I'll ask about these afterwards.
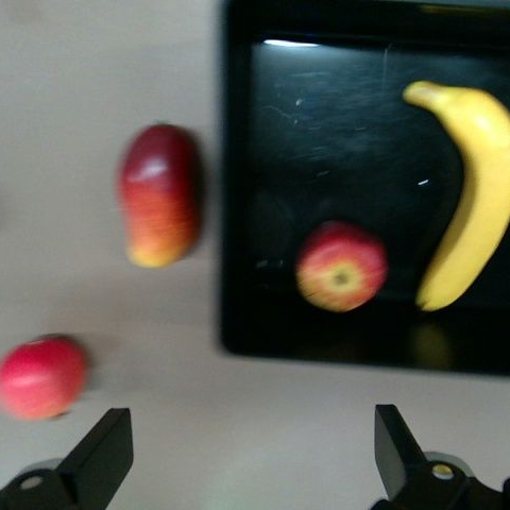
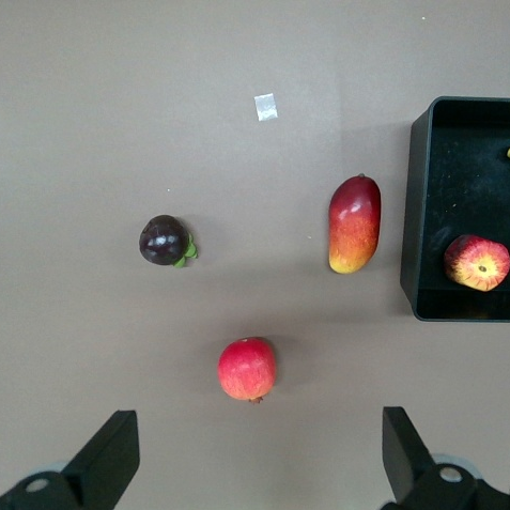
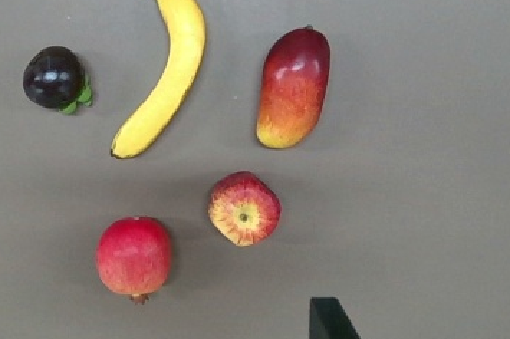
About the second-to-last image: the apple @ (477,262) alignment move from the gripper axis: 23 cm to the right and 3 cm up
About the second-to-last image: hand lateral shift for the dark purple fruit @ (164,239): 14 cm to the left
